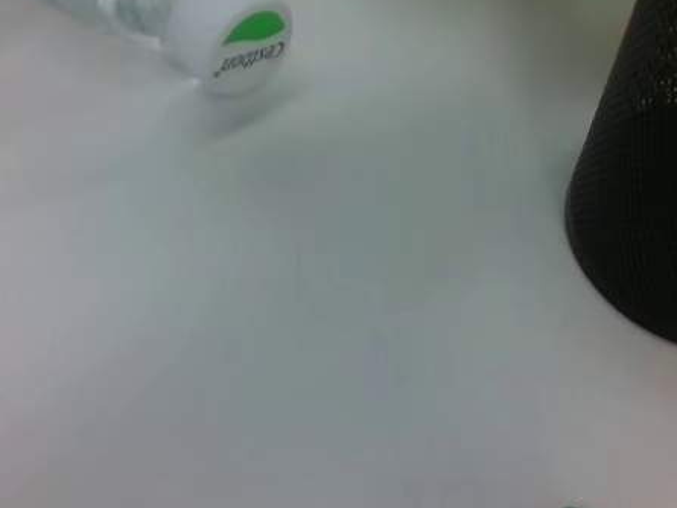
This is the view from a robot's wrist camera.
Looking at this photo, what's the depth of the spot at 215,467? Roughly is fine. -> About 22 centimetres.
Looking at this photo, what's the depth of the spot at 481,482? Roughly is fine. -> About 22 centimetres.
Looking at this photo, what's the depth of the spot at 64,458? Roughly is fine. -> About 22 centimetres.
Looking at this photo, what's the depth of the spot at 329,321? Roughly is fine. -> About 24 centimetres.
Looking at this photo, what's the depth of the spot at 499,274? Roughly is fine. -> About 25 centimetres.
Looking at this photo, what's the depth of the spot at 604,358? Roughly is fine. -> About 24 centimetres.
